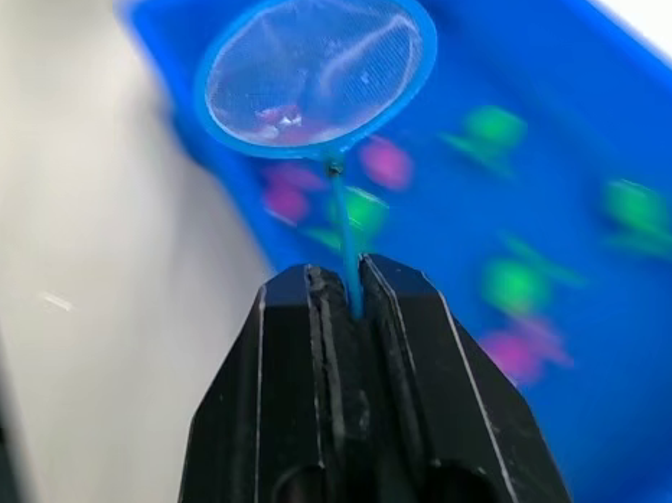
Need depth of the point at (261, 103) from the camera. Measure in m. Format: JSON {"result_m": 0.169}
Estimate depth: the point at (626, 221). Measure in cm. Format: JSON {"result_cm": 27.9}
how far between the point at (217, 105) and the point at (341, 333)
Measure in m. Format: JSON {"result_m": 0.118}
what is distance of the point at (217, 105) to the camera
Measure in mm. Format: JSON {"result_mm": 170}
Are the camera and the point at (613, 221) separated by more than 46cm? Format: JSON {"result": false}
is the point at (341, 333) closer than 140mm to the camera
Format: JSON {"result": true}
